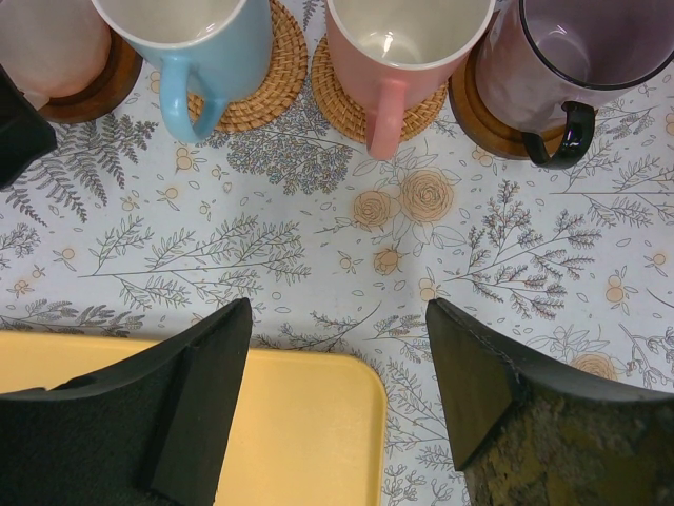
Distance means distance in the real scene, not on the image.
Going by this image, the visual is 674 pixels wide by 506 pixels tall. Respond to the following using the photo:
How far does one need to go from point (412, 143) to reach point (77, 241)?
0.255 meters

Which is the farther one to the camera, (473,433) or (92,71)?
(92,71)

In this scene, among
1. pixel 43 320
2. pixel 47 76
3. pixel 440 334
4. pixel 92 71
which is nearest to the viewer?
pixel 440 334

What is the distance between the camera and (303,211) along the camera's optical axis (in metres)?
0.300

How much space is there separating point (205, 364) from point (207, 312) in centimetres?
20.8

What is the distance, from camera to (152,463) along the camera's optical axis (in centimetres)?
7.4

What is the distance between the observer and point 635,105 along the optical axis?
11.89 inches

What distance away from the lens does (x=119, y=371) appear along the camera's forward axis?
82mm

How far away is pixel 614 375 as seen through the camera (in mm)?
300

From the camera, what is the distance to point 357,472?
0.295 meters

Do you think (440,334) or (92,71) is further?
(92,71)

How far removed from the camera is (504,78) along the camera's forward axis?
0.245 m

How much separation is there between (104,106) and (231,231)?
12.7cm

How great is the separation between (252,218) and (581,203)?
0.795ft

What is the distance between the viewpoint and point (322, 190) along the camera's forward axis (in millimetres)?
300

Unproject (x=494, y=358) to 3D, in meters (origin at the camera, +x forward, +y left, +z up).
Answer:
(0.088, -0.033, -0.022)

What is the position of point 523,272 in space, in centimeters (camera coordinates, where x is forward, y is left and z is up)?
(30.1, -13.4, -1.1)

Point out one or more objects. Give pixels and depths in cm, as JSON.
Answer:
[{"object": "salmon pink cup", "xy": [400, 42], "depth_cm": 28.7}, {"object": "wooden coaster", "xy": [484, 116], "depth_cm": 29.1}, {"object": "woven coaster", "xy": [266, 85], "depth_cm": 29.5}, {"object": "mauve cup", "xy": [569, 54], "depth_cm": 28.4}, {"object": "light blue cup", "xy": [200, 42], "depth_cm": 19.2}]
